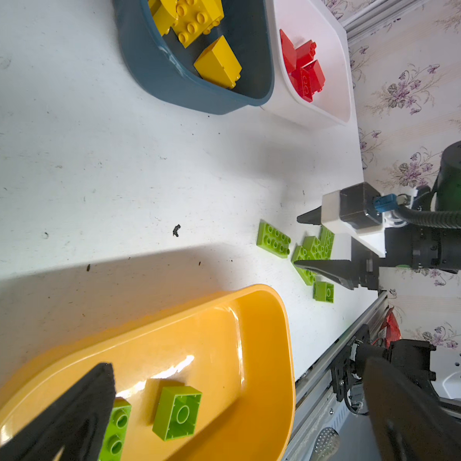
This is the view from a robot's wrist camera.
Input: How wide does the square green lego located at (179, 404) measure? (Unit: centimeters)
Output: about 3.7cm
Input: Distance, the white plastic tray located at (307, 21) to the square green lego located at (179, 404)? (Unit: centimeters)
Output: about 53.0cm
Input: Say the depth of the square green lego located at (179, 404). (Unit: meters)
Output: about 0.224m
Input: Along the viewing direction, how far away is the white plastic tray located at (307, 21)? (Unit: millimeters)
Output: about 427mm
